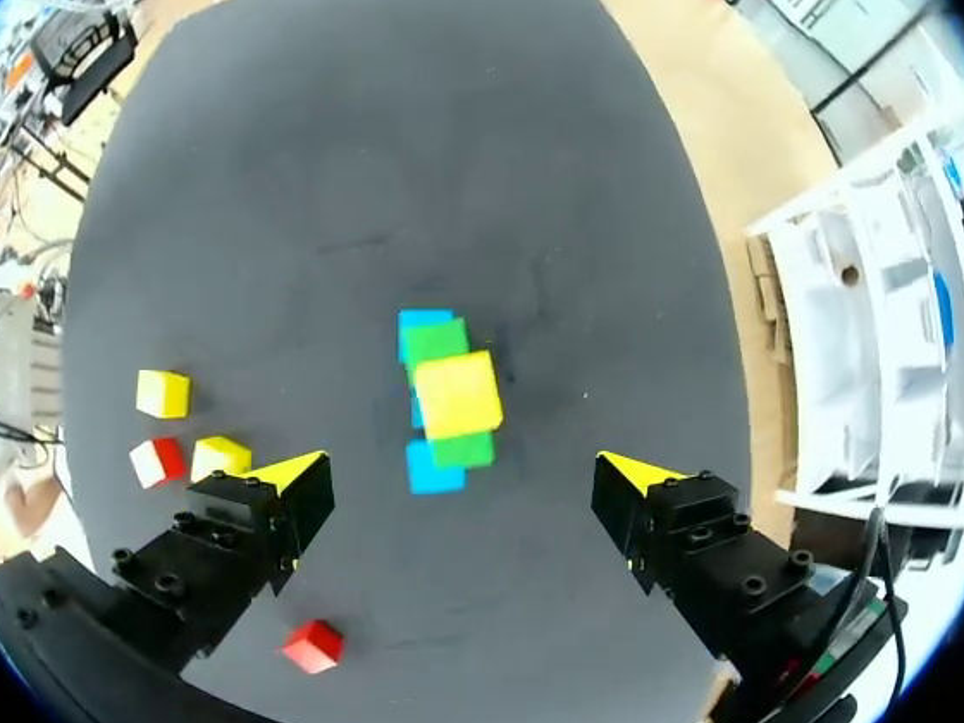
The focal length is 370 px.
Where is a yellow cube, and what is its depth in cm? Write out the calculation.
Position in the image: (455, 386)
Endpoints: (450, 356), (465, 434)
Span in pixels = √((465 - 450)² + (434 - 356)²) = 79 px
Real span ≈ 3.2 cm
Depth = focal length × real span / span in pixels = 370 × 3.2 / 79 = 15.0 cm
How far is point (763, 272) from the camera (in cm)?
109.1
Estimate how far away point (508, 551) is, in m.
0.214
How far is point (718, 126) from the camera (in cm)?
124.3
